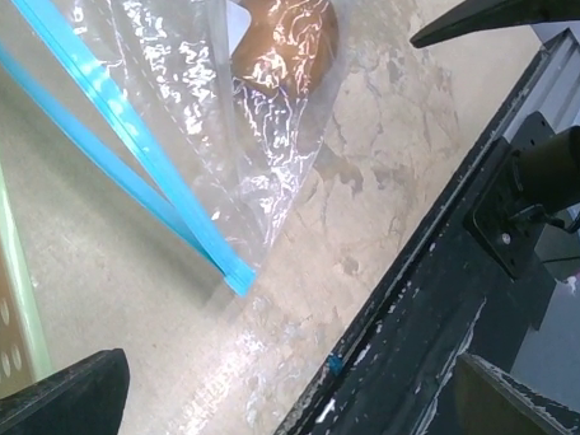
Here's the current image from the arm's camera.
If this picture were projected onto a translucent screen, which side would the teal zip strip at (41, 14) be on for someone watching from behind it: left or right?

right

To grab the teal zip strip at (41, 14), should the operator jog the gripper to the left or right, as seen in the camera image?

left

